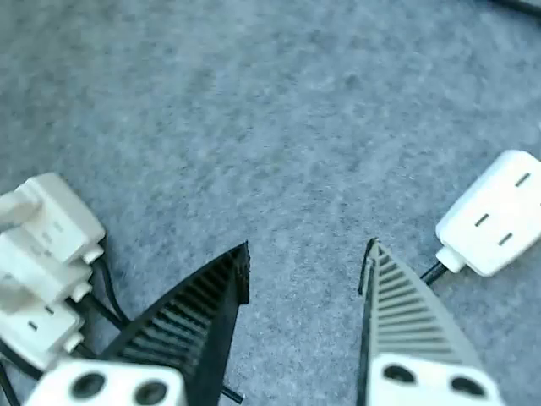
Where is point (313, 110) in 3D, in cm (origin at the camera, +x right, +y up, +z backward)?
(2.1, 4.4, -18.2)

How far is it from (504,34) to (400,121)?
5.1 cm

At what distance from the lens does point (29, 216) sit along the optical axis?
20.7cm

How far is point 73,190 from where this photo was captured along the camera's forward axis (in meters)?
0.228

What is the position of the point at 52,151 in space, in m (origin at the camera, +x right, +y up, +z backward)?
(-0.127, 0.030, -0.224)

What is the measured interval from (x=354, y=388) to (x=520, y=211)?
12.8cm

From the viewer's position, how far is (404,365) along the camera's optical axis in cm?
7.6

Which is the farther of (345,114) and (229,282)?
(345,114)

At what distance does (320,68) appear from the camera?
176mm

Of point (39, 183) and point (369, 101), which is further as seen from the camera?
point (39, 183)

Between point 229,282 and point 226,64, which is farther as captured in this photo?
point 226,64

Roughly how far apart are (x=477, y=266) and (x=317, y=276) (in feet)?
0.248

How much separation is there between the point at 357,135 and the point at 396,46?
0.041 meters

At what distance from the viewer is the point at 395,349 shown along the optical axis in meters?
0.083

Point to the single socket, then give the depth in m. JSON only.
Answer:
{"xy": [498, 214], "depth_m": 0.157}

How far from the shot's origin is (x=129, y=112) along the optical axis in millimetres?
205

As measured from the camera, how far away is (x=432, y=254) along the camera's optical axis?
0.609 feet

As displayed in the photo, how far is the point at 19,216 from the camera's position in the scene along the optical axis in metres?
0.200
